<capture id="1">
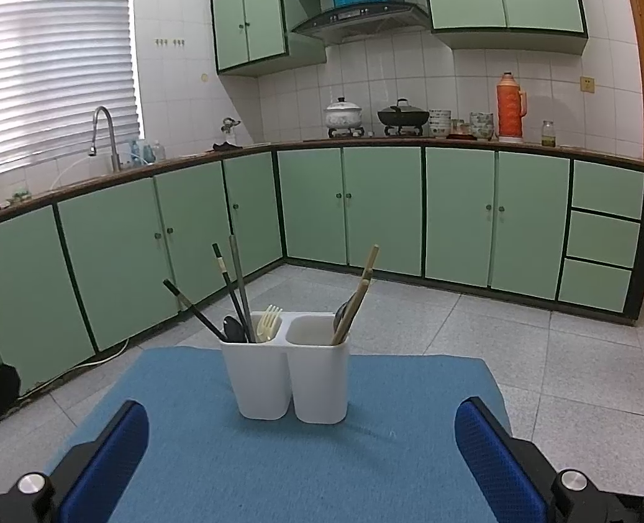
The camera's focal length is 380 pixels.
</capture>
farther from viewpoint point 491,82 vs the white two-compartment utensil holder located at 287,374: point 491,82
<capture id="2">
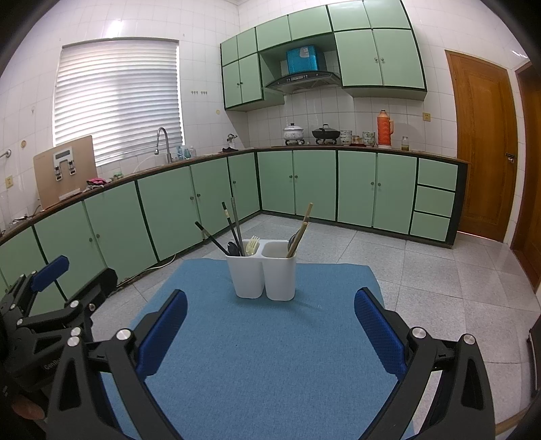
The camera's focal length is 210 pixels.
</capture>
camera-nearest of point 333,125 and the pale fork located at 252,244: the pale fork located at 252,244
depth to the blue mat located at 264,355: 1.0 ft
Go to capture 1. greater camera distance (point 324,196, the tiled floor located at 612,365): point 324,196
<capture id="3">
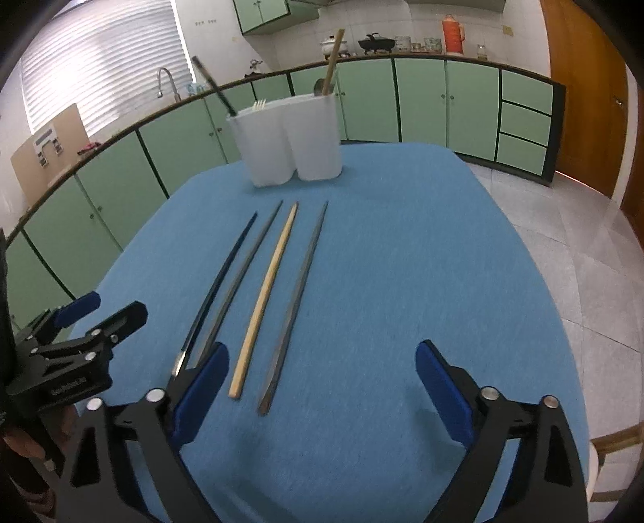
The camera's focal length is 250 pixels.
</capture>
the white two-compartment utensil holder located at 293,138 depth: 1.0 ft
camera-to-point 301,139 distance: 0.9 ft
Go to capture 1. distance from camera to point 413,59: 6.9 ft
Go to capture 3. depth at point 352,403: 0.4 ft
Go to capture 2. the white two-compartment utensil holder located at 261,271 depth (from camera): 1.4 ft
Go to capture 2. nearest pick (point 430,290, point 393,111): point 430,290
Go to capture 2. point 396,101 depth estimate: 5.0 ft
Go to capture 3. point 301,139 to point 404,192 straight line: 0.5 ft
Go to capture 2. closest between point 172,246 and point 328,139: point 172,246
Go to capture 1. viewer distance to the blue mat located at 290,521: 1.0 ft
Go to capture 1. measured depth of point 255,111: 9.1 ft
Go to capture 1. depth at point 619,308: 4.6 ft
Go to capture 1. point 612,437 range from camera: 2.8 ft
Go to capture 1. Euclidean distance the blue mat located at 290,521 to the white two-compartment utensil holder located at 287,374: 0.6 ft
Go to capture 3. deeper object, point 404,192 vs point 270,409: point 404,192
